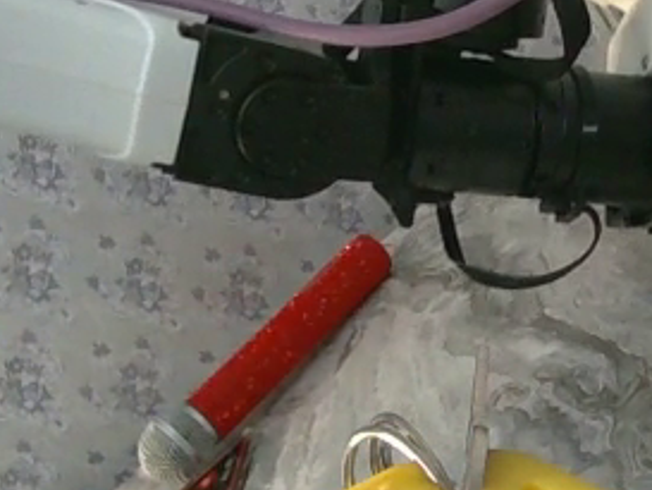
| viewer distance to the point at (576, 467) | 43.0 cm |
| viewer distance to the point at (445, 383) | 56.2 cm |
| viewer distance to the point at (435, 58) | 35.0 cm |
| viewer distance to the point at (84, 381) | 78.9 cm |
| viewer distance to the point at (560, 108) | 35.9 cm |
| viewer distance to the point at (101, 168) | 77.7 cm |
